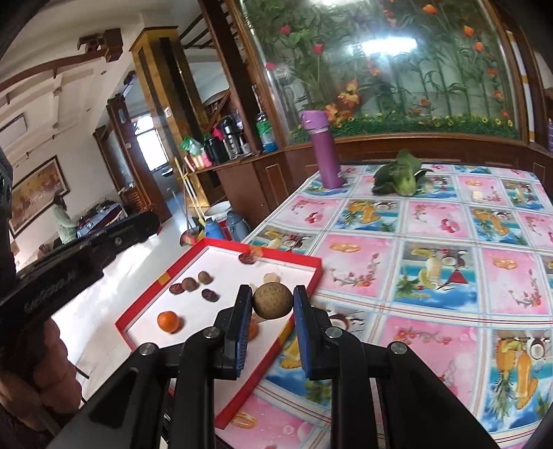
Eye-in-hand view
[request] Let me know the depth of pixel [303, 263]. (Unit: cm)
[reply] 32.7 cm.
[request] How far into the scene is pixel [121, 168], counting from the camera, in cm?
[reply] 351.9 cm.
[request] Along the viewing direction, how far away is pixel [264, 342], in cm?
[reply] 23.3 cm.
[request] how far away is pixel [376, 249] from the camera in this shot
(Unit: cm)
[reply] 32.3 cm.
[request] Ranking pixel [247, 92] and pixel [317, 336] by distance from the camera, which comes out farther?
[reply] Pixel [247, 92].
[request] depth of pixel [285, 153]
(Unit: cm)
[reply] 153.4 cm.
